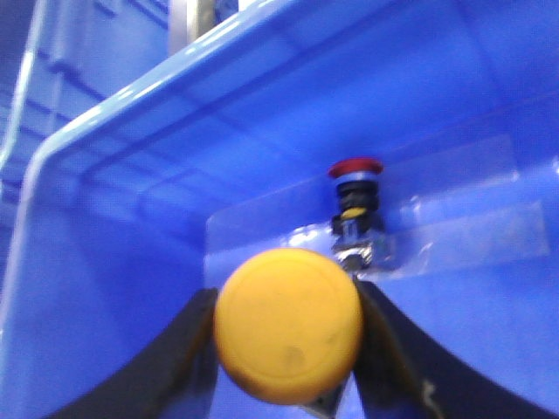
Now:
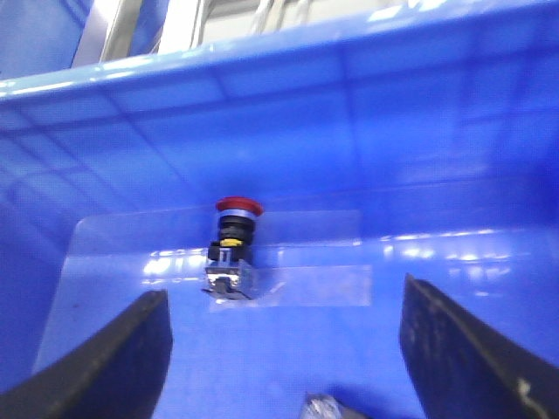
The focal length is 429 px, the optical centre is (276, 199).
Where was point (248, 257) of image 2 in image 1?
[378, 224]
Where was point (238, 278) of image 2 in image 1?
[369, 251]
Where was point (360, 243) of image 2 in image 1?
[518, 176]
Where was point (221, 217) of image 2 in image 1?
[337, 186]
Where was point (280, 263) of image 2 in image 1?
[419, 221]
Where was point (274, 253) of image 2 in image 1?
[410, 211]
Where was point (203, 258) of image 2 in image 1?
[330, 235]
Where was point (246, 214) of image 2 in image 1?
[364, 175]
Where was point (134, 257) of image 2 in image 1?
[265, 243]
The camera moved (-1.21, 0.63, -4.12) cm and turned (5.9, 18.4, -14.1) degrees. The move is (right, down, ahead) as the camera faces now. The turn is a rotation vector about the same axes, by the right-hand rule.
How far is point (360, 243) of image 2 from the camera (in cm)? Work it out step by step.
Same point in image 1: (518, 176)
Lens distortion: small
With the camera's turn undone = (518, 176) rotated by (-5.9, -18.4, 14.1) degrees = (355, 258)
Shift in y = 258 - 243 = 15 px
Pixels from centre = 258 - 199 = 59 px
Depth = (focal length * move down - pixels from centre * move ahead) / shift = (429 * 0.63 - 59 * (-4.12)) / 15 = (270.27 - (-243.08)) / 15 = 513.35 / 15 = 34.2 cm
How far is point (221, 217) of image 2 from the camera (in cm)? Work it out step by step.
Same point in image 1: (337, 186)
Lens distortion: small
With the camera's turn undone = (337, 186) rotated by (-5.9, -18.4, 14.1) degrees = (195, 228)
Shift in x = 195 - 221 = -26 px
Pixels from centre = 195 - 276 = -81 px
Depth = (focal length * move right - pixels from centre * move ahead) / shift = (429 * (-1.21) - (-81) * (-4.12)) / (-26) = (-519.09 - 333.72) / (-26) = -852.81 / (-26) = 32.8 cm
